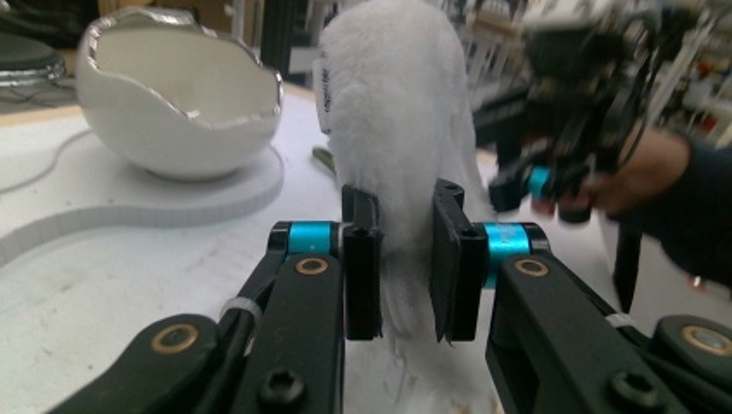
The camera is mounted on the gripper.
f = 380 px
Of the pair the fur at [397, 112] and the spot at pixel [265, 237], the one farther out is the spot at pixel [265, 237].
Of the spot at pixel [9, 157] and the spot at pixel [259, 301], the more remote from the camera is the spot at pixel [9, 157].
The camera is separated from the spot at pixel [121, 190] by 0.255 metres.
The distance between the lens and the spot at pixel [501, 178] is 0.211 metres.
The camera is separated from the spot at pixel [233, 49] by 0.316 metres.
